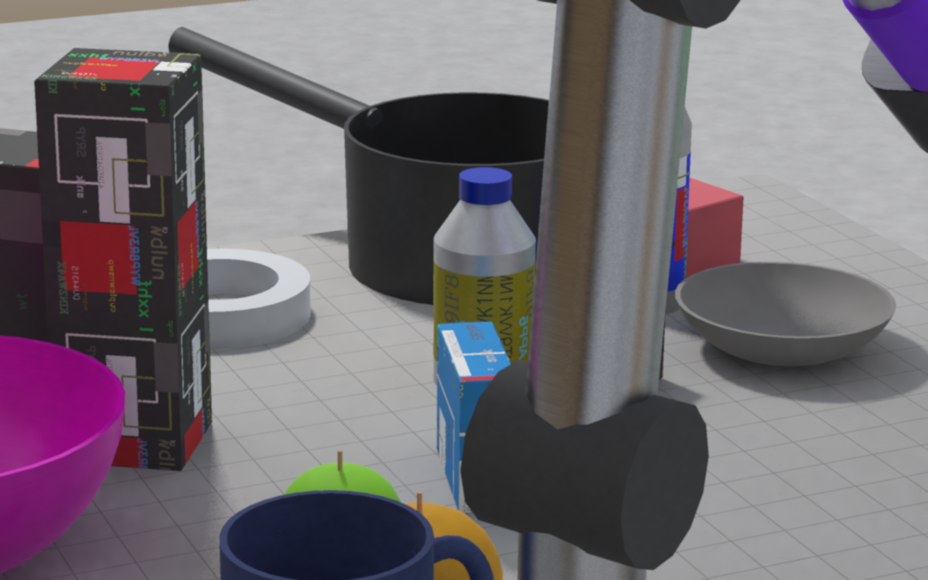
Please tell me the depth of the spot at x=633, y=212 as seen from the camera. That's 2.8 feet.
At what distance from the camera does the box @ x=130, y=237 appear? It's roughly 4.1 feet from the lens.
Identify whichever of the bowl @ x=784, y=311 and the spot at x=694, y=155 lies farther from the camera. The spot at x=694, y=155 is further.
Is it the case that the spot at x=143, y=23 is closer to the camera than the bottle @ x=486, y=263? nope
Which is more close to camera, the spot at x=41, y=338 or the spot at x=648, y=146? That would be the spot at x=648, y=146.
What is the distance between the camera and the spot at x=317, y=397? It's about 4.5 feet away.
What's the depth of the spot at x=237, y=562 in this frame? Somewhere near 3.1 feet.
